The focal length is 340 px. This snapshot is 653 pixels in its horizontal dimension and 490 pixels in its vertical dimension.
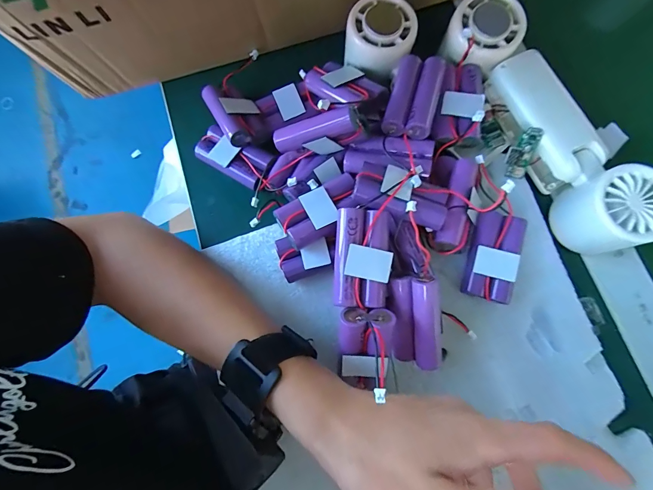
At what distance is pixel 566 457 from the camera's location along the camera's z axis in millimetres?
162

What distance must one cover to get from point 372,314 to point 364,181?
91 mm

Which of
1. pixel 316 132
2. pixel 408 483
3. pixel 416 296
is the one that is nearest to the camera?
pixel 408 483

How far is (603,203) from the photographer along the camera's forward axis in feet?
0.762

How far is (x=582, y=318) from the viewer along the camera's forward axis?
260mm

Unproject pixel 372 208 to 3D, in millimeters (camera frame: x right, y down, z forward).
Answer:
(32, -25, 234)

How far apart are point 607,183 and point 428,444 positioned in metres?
0.210

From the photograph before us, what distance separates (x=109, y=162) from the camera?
3.818 ft

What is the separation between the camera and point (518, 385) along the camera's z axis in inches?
9.97

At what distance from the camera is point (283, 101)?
306 mm

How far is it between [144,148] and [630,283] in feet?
4.144

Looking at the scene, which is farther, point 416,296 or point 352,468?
point 416,296

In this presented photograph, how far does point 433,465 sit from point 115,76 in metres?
0.383

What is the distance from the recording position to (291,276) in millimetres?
266

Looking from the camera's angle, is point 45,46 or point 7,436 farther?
point 45,46

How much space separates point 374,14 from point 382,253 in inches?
7.80

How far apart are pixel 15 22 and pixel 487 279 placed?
38.0 centimetres

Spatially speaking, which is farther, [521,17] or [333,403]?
[521,17]

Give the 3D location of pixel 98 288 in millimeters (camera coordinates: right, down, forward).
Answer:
(-165, 31, 248)

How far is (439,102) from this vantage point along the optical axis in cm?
26.8

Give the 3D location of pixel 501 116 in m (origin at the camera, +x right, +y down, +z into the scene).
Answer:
(0.149, -0.109, 0.293)

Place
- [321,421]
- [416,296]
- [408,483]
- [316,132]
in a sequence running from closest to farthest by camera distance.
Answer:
[408,483] → [321,421] → [416,296] → [316,132]

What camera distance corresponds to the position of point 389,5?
10.82 inches
